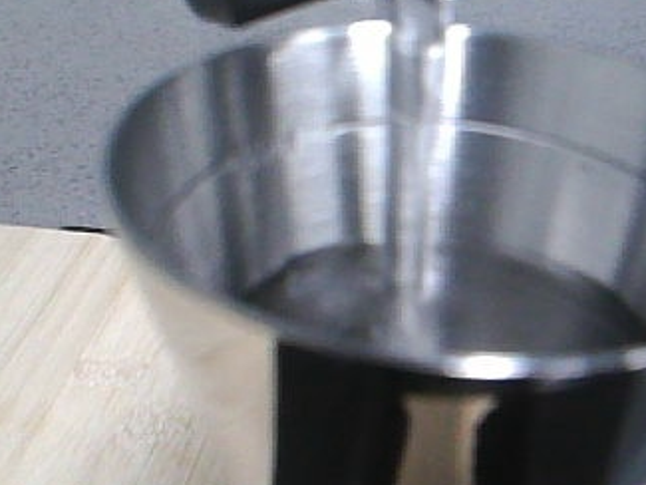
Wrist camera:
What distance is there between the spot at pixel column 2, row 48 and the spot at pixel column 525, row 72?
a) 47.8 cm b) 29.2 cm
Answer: a
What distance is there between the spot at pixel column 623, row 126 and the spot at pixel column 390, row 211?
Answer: 2.5 cm
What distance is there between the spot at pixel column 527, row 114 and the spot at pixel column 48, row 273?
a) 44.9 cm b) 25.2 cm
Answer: b
